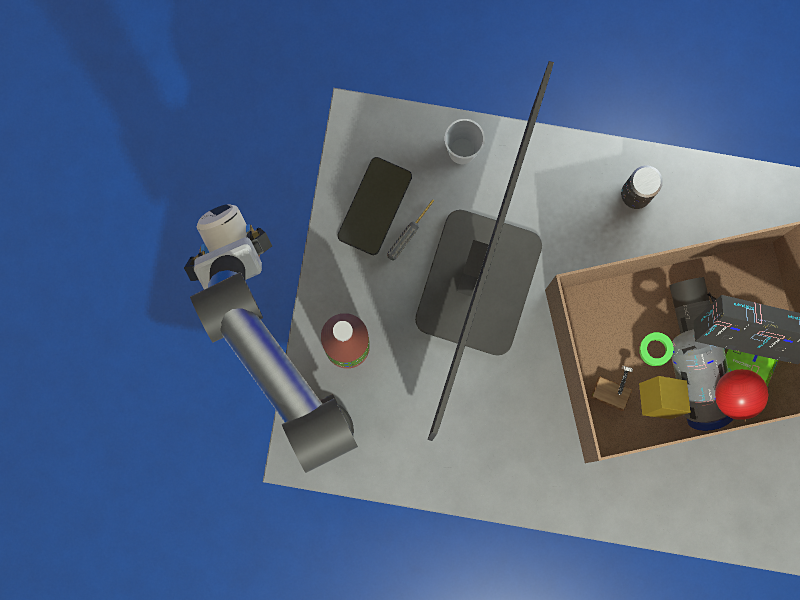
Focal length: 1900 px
**Question:** Distance from camera to point (333, 571) minus distance to the bottle located at (345, 340): what is it? (in metres)
**Answer:** 0.93

**Question:** Tell me how far into the scene the block located at (609, 394) sits, measured from the camera. (in metres)
**Answer:** 3.17

**Question:** Depth estimate for point (578, 288), please. (in metres)
**Answer:** 3.22

**Question:** Report the point-to-point distance between the bottle located at (345, 340) and the block located at (609, 394). (in metres)
**Answer:** 0.51

